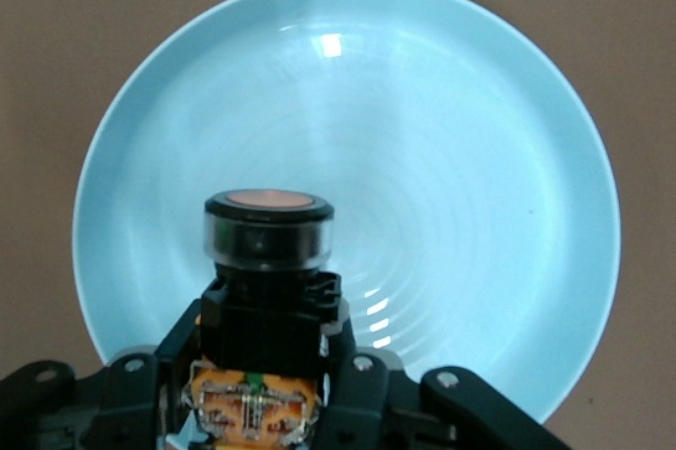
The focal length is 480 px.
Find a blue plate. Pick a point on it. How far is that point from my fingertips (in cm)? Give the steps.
Where the fingertips would meet: at (266, 342), depth ≈ 16.4 cm
Blue plate: at (373, 93), depth ≈ 17.3 cm
Ahead = object depth - fingertip depth = 17.3 - 16.4 = 0.9 cm
Right of the fingertips ≈ 3.8 cm
Down from the fingertips ≈ -8.6 cm
Distance = sqrt(ahead^2 + right^2 + down^2) = sqrt(0.9^2 + 3.8^2 + (-8.6)^2) = 9.4 cm
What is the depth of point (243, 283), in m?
0.12
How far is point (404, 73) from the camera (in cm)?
17.1
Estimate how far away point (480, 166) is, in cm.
17.5
